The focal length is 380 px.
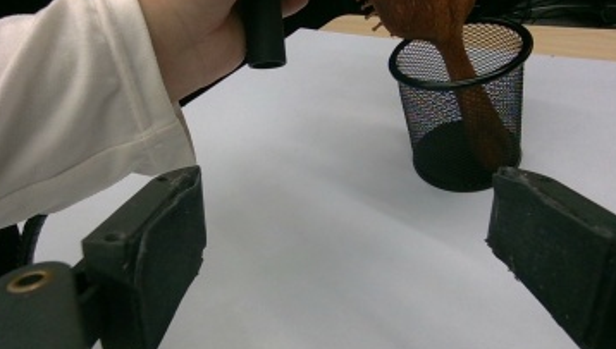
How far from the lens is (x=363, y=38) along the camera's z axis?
1.757 ft

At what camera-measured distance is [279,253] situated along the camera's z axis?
0.296 m

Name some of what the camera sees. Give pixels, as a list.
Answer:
- mesh cup (468, 121)

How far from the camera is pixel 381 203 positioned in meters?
0.299

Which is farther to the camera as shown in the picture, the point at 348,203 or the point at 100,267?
the point at 348,203

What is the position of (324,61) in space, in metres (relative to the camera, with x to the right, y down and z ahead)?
(0.023, -0.160, 0.523)

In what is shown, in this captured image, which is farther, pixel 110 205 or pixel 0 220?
pixel 110 205

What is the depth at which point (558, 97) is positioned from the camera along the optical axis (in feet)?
1.048

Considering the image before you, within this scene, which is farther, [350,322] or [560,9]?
[560,9]

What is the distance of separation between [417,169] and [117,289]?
0.894 ft

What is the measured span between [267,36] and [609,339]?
0.672 feet

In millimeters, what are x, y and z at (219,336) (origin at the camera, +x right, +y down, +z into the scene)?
(-60, 111, 260)

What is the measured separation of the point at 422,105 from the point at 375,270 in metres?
0.115

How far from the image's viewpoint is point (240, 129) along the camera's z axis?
0.459 metres

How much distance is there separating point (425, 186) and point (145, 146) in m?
0.207

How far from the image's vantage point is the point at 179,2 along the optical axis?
18.3 centimetres

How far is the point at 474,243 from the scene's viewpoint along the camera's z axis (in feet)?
0.811

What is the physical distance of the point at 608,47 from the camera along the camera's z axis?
1.192 feet
